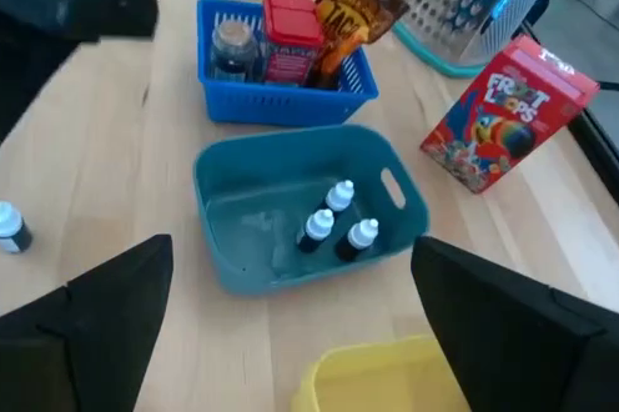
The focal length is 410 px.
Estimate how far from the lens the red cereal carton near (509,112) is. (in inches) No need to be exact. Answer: 13 inches
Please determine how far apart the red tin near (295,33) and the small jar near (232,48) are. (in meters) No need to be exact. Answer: 0.06 meters
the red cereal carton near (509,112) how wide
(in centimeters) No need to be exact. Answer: 7 centimeters
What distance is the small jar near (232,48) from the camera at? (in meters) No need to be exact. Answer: 0.34 meters
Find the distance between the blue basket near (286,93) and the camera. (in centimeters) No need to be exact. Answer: 33 centimeters
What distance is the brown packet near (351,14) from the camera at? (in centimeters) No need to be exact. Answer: 35 centimeters
